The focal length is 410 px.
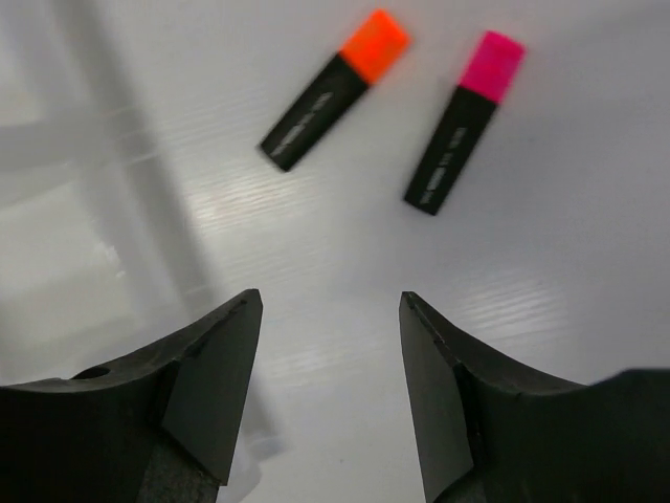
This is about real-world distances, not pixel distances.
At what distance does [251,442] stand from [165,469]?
24.9 centimetres

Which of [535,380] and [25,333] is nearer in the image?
[535,380]

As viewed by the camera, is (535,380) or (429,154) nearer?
(535,380)

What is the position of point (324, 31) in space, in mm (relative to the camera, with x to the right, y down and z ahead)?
(-12, -127, 240)

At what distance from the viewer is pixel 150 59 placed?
0.815 ft

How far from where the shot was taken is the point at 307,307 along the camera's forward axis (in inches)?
10.87

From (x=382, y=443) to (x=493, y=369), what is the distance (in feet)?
0.810

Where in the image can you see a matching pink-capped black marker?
(465,122)

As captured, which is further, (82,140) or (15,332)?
(15,332)

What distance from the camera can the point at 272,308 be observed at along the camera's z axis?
27.8 cm

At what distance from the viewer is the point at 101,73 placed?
0.250 meters

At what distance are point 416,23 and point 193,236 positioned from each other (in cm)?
19.0

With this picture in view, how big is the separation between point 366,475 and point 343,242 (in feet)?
0.579

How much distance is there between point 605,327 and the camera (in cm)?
26.8

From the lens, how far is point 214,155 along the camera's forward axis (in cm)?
25.8

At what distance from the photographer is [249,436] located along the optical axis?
11.79 inches

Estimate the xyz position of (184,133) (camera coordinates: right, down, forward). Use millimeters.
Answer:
(-100, -72, 256)

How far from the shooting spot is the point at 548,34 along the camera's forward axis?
0.233 m

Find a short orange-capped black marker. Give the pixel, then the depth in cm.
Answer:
(336,89), 23.3 cm
